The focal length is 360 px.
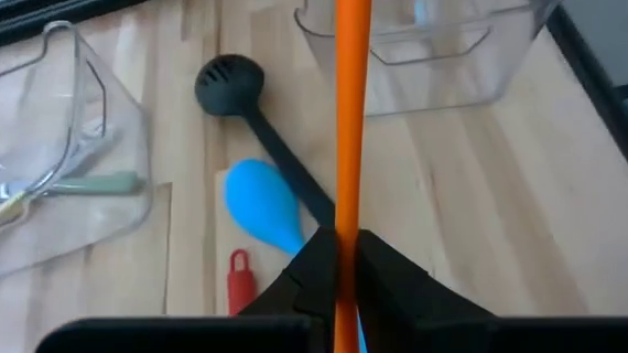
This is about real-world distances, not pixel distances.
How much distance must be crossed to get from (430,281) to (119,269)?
0.314 meters

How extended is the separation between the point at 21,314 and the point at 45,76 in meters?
0.296

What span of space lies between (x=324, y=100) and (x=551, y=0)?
0.606ft

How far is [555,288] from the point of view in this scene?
0.763 feet

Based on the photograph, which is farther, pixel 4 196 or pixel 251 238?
pixel 4 196

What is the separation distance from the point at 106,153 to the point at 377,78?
285mm

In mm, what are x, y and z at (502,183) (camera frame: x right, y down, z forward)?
(142, 5, 268)

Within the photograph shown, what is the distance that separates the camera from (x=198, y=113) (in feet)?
1.199

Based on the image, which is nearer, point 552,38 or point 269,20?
point 552,38

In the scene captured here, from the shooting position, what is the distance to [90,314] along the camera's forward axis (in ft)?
0.975

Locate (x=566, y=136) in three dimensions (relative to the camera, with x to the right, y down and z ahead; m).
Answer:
(0.194, -0.031, 0.273)

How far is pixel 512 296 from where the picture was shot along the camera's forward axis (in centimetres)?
23.6

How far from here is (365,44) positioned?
76 mm

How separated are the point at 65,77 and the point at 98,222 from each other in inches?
8.80

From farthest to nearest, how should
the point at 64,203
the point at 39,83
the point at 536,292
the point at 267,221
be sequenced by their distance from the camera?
the point at 39,83 → the point at 64,203 → the point at 267,221 → the point at 536,292

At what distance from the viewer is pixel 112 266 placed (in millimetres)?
312

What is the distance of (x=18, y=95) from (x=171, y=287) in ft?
1.165

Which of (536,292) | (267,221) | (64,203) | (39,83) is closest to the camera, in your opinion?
(536,292)

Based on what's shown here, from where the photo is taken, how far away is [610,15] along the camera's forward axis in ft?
2.024

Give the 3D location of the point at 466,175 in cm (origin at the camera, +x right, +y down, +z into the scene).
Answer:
(11.8, 0.0, 27.7)

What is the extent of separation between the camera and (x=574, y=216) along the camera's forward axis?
0.248m

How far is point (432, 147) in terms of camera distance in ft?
0.964
